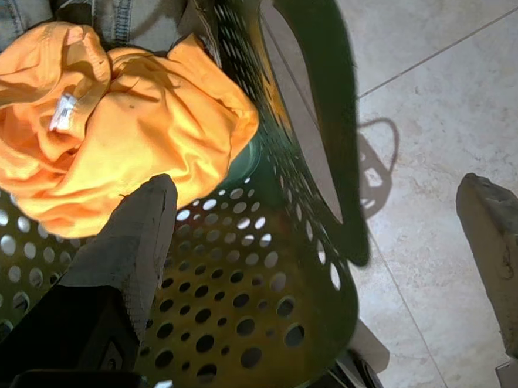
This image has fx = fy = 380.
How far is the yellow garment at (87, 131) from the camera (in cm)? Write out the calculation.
Actual size ≈ 18.5 cm
Endpoints: (0, 186), (207, 56)
Size in pixels = √((207 − 0)² + (186 − 56)²) = 244 px
Depth = focal length × actual size ÷ size in pixels = 380 × 18.5 ÷ 244 = 28.8 cm
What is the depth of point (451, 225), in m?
0.665
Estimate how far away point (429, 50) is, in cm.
50.5
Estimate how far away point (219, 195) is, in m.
0.499
